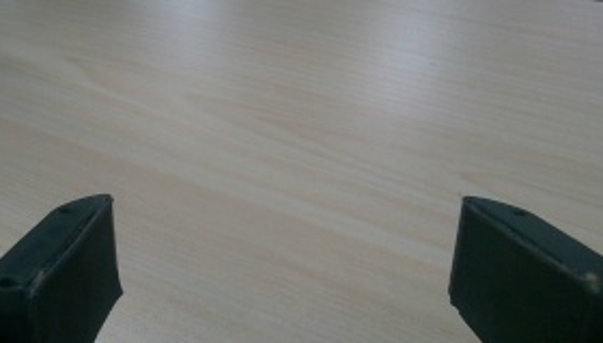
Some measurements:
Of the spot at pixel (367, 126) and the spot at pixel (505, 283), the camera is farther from the spot at pixel (367, 126).
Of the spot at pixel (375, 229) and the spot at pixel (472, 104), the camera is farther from the spot at pixel (472, 104).
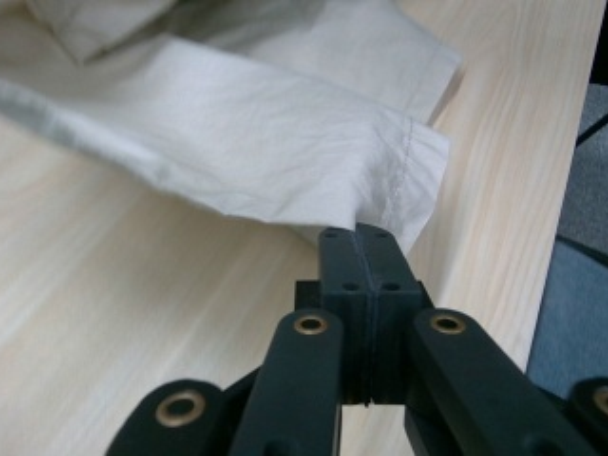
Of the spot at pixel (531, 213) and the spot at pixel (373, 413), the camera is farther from the spot at pixel (531, 213).
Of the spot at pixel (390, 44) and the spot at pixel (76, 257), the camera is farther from the spot at pixel (390, 44).
